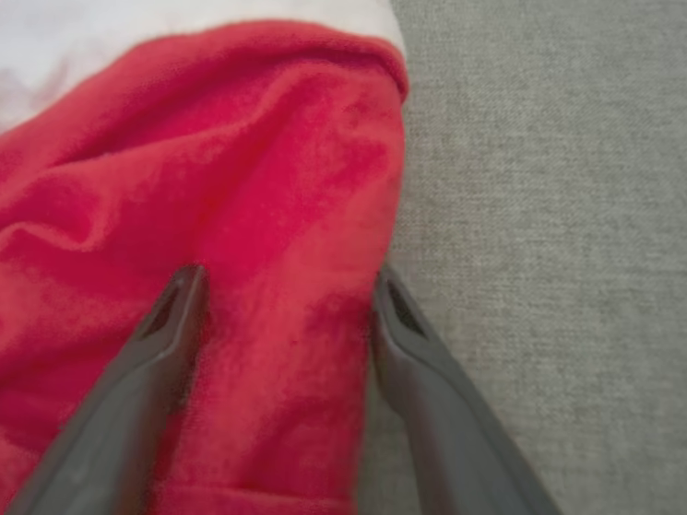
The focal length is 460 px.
[INFO] range to the point at 248,153 (cm): 11
[INFO] depth at the point at 571,486 (cm): 9
[INFO] which farther the point at 562,459 or the point at 682,73: point at 682,73
[INFO] the point at 686,89 observed depth (cm): 13
[INFO] depth at the point at 210,273 (cm): 11
